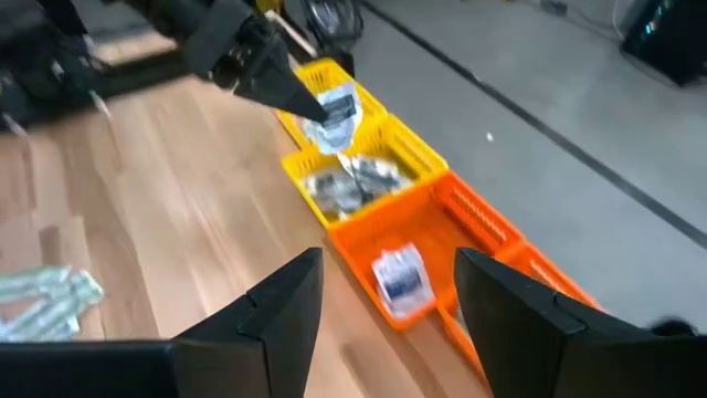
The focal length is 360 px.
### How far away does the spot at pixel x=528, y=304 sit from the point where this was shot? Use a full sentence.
The spot at pixel x=528, y=304 sits 2.7 in from the camera.

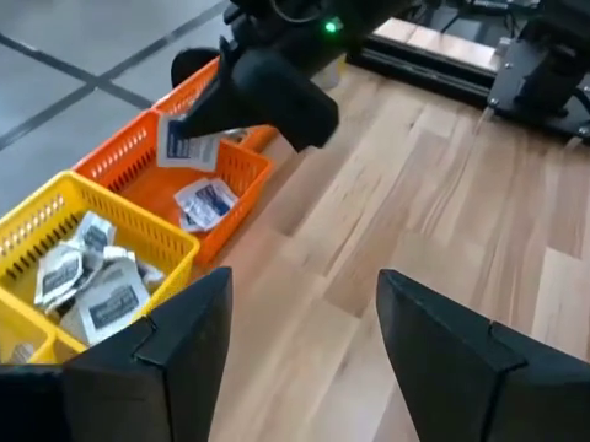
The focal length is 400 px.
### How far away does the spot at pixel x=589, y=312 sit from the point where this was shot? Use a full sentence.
The spot at pixel x=589, y=312 sits 14.6 in from the camera.

